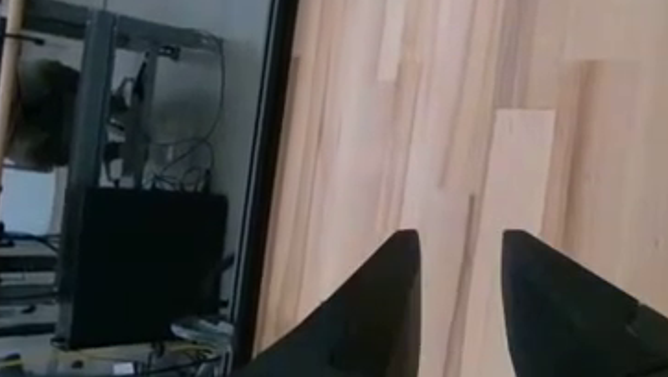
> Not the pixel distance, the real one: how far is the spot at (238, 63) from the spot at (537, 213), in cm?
235 centimeters
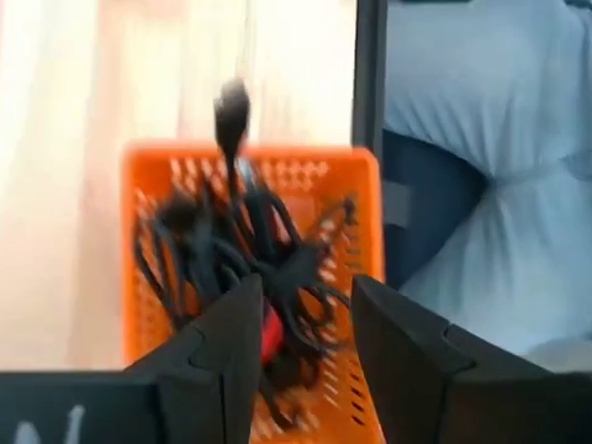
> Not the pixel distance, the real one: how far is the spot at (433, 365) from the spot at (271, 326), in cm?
13 centimeters
